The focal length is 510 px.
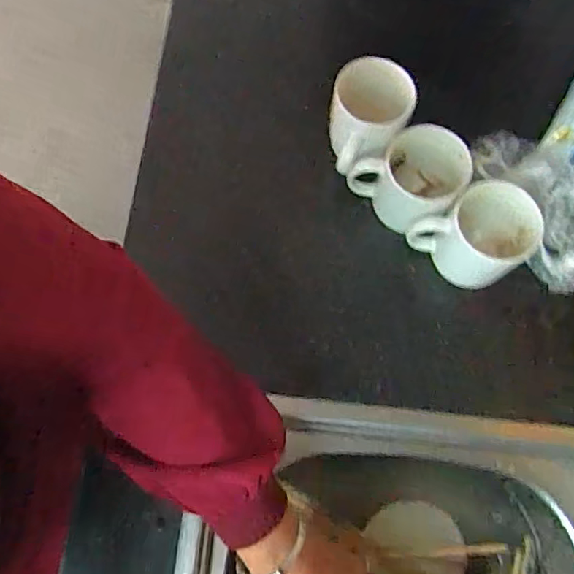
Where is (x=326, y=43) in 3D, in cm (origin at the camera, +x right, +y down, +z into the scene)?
(8.3, -51.7, 108.1)

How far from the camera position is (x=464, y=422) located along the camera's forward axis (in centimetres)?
45.8

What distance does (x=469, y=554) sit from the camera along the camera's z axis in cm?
49.9

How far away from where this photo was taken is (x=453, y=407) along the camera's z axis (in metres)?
0.47

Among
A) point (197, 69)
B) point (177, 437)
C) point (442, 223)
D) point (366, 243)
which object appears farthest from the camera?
point (197, 69)

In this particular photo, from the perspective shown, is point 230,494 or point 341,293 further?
point 341,293

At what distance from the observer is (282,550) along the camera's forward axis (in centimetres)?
36.4

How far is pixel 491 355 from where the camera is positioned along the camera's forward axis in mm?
480

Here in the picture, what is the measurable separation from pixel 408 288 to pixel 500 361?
109 mm

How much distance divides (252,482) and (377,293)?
228 millimetres

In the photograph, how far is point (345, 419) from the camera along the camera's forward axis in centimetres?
45.4

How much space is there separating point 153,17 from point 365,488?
171.7 cm

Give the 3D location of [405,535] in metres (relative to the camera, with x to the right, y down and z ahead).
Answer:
(0.118, 0.248, 0.508)

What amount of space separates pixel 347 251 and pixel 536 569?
360mm

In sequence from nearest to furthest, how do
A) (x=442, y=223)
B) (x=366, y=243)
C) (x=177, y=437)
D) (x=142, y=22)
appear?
(x=177, y=437) < (x=442, y=223) < (x=366, y=243) < (x=142, y=22)

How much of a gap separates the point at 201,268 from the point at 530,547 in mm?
424

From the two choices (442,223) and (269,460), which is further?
(442,223)

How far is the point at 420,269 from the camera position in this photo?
0.50 m

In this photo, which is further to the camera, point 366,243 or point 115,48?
point 115,48

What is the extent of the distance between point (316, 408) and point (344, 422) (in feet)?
0.09

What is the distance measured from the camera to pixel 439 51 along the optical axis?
1.04 metres

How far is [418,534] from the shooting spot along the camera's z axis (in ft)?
1.67

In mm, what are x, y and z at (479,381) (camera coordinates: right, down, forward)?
(179, 88, 474)
